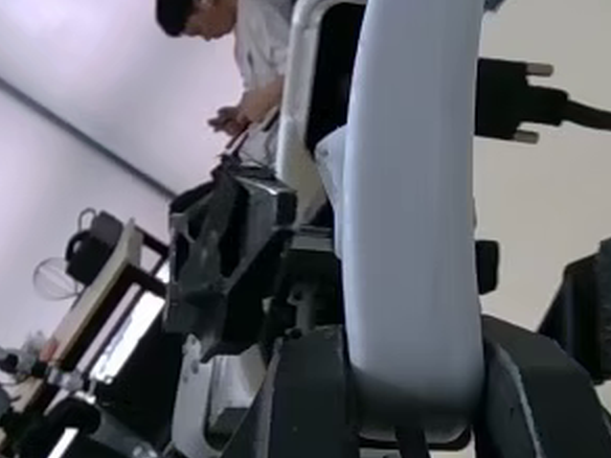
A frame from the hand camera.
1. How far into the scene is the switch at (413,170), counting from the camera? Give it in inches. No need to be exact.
4 inches.
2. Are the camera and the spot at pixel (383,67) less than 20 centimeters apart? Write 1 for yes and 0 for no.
1
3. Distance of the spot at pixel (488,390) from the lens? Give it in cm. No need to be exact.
8 centimeters.
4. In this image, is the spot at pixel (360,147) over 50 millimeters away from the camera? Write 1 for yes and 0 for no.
1
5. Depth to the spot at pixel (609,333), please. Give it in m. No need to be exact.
0.17 meters.
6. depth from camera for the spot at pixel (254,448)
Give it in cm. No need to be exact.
7 centimeters.
